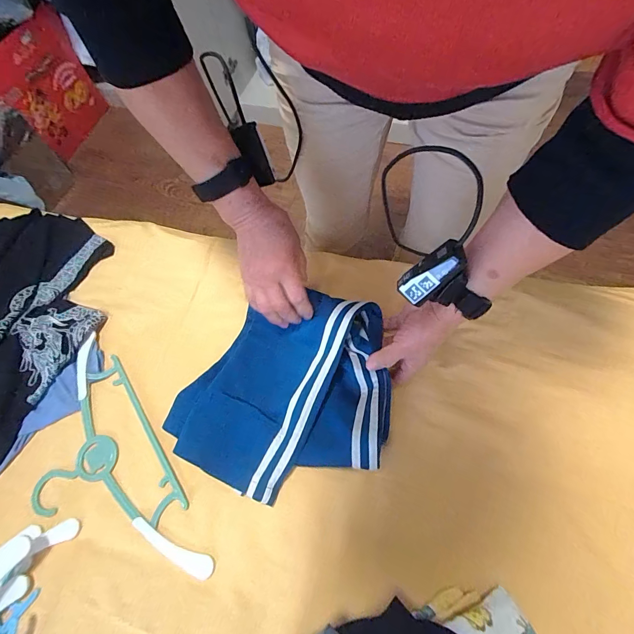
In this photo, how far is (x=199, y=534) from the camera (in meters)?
0.409

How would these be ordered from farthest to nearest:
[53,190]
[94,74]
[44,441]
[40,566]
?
[94,74] → [53,190] → [44,441] → [40,566]

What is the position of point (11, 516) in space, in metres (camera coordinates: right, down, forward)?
(-0.385, 0.252, 0.447)

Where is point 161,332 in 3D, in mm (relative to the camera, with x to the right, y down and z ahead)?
(-235, 23, 537)

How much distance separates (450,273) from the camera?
0.332m

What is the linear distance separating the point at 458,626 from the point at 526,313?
36.8 centimetres

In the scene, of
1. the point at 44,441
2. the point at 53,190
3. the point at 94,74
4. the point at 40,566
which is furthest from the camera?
the point at 94,74

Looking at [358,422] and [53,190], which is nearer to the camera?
[358,422]

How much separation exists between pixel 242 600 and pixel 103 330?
1.360 feet

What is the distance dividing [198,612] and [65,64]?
189.7cm

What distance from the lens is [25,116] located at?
126.0 cm

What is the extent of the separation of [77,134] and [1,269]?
4.014 ft

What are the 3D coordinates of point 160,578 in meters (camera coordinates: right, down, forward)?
(-0.174, 0.290, 0.394)

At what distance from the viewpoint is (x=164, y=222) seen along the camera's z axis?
125.2 cm

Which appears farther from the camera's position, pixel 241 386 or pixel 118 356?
pixel 118 356

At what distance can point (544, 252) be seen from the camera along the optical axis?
312 mm

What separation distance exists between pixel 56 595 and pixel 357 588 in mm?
335

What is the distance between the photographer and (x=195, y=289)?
0.569 metres

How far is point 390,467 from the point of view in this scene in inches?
16.98

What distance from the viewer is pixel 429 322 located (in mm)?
385

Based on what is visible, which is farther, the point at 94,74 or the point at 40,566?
the point at 94,74

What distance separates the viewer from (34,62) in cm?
129.6

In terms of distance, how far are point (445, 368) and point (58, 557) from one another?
521 mm
